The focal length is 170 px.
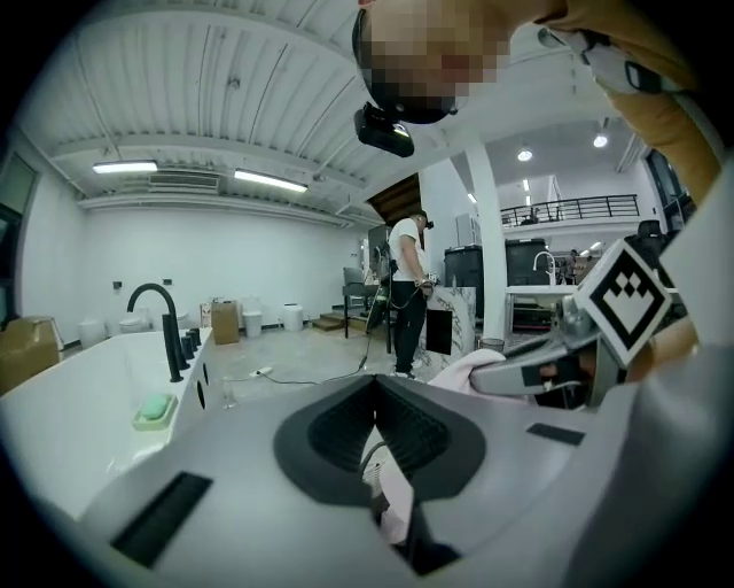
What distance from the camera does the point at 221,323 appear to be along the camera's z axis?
7.224 feet

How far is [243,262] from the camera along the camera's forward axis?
2971 millimetres

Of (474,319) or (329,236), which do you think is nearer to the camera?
(474,319)

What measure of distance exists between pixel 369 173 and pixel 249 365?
343.7 centimetres

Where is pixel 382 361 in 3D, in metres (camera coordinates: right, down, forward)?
(0.112, 0.771, 1.852)

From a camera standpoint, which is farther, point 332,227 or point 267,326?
point 332,227

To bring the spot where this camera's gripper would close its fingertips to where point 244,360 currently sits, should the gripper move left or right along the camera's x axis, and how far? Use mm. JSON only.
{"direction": "left", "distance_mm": 1535}

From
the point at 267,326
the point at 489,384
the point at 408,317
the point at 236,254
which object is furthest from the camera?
the point at 267,326

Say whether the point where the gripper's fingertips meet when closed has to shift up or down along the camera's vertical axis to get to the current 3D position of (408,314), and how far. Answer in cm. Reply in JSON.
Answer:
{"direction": "down", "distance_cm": 12.6}

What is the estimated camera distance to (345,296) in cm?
274.7

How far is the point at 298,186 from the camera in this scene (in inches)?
95.70

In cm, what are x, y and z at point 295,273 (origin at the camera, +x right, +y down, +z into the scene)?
(-174.5, -41.3, 371.4)

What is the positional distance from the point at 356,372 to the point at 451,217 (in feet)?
9.90

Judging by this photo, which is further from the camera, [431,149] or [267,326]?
[267,326]

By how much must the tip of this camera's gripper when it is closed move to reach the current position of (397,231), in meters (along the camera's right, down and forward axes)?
(0.206, -0.576, 1.326)

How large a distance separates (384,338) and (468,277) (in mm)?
1516

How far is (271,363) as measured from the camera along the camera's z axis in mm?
1717

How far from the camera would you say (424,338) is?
1695mm

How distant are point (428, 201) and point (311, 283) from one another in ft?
9.95

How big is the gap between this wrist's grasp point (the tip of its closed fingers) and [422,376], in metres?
1.61

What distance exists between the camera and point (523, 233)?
526.6cm

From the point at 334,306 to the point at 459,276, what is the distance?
316.9cm

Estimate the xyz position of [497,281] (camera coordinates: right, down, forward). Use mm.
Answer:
(1300, -106, 1580)

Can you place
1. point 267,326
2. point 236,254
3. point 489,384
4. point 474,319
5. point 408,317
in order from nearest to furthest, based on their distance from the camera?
point 489,384 < point 408,317 < point 474,319 < point 236,254 < point 267,326

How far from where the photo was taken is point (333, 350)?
7.186 ft

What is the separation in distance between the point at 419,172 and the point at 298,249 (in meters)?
2.94

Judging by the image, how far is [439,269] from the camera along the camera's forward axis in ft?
8.35
